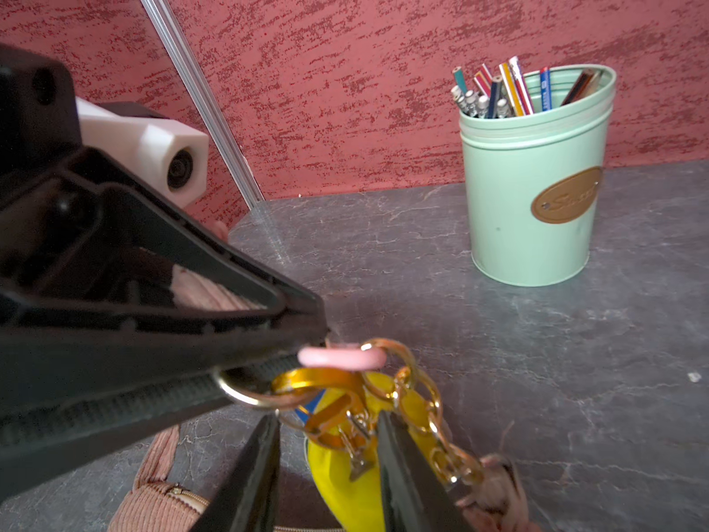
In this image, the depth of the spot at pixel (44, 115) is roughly 6.0 cm.
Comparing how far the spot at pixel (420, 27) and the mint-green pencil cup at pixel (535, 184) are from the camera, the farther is the spot at pixel (420, 27).
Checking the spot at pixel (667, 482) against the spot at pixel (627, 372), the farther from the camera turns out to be the spot at pixel (627, 372).
